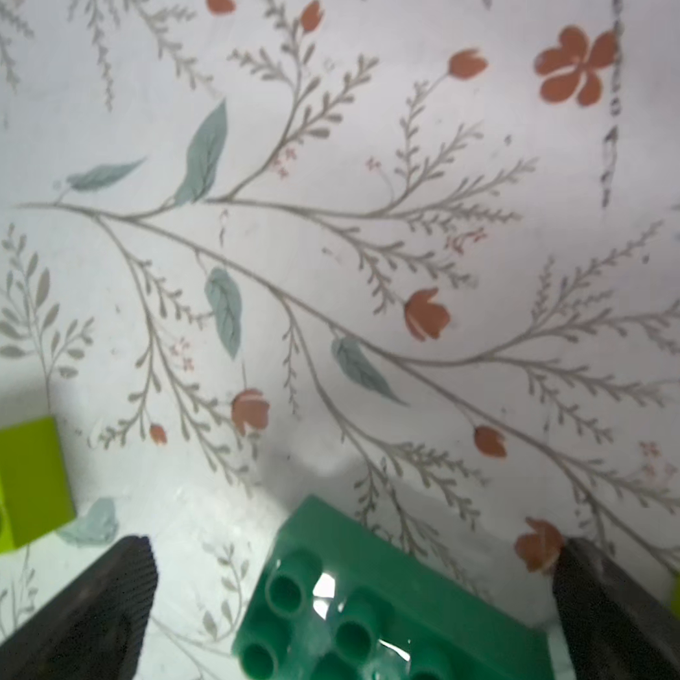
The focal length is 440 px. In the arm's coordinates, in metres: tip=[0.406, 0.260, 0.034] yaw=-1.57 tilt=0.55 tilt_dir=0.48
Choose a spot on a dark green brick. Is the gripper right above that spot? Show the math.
Dark green brick: at (385, 630)
Where the gripper would land: (357, 566)
Gap right in the image: about 0.007 m
Gap up in the image: about -0.009 m
Image right, in the arm's axes = (cos(yaw), sin(yaw)) = (cos(-1.57), sin(-1.57)) = (0.001, -1.000)
Image up, in the arm's axes = (-sin(yaw), cos(yaw)) = (1.000, 0.001)
Move = gap right * image right + gap up * image up = 0.007 * (0.001, -1.000) + (-0.009) * (1.000, 0.001) = (-0.009, -0.007) m
Goal = tip + move = (0.406, 0.260) + (-0.009, -0.007) = (0.397, 0.253) m
Distance to move = sqrt((-0.009)^2 + (-0.007)^2) = 0.011 m
Lined up (within 0.02 m)? 0.011 < 0.02, so yes
